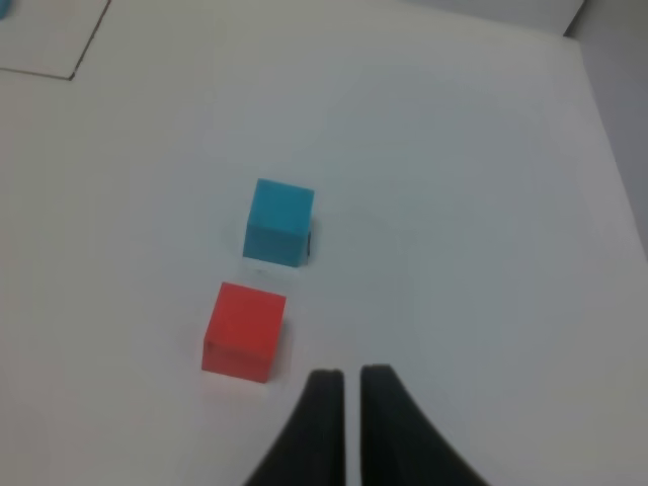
(1) Straight-line distance, the surface at (79, 21) to the surface at (267, 346)?
Solution: Roughly 15.1 in
(2) What's the camera's distance to the surface at (350, 130)?
Solution: Roughly 21.3 in
(3) What's the camera depth reading for the surface at (77, 349)?
Solution: Roughly 14.7 in
(4) Where along the depth axis is the surface at (603, 43), counting from the camera?
Solution: Roughly 25.2 in
(5) Give me the range from the camera to the surface at (65, 164).
Solution: Roughly 18.1 in
(6) how much deeper in the frame is the surface at (634, 72) than the surface at (267, 346)
Solution: Roughly 8.9 in
(7) is the camera less than 49 in away from the surface at (79, 21)
Solution: Yes
